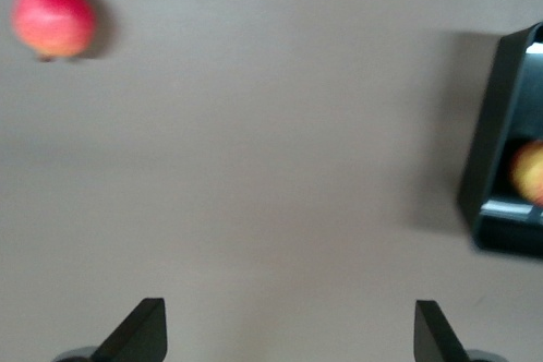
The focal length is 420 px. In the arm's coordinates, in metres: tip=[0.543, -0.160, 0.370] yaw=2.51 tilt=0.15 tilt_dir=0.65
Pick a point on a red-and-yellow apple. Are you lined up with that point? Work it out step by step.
Red-and-yellow apple: pixel (52, 16)
Where the gripper would land: (321, 142)
Offset right in the picture ~ -0.279 m
Offset up in the picture ~ 0.151 m
Picture right, in the arm's axes = (cos(yaw), sin(yaw)) = (cos(2.51), sin(2.51)) = (-0.807, 0.590)
Picture up, in the arm's axes = (-sin(yaw), cos(yaw)) = (-0.590, -0.807)
Move = offset right * picture right + offset up * picture up = -0.279 * (-0.807, 0.590) + 0.151 * (-0.590, -0.807) = (0.136, -0.286) m
New position = tip + move = (0.543, -0.160) + (0.136, -0.286) = (0.679, -0.446) m
Length of the move = sqrt(0.136**2 + (-0.286)**2) = 0.317 m
Lined up (within 0.02 m)? 0.317 >= 0.02, so no
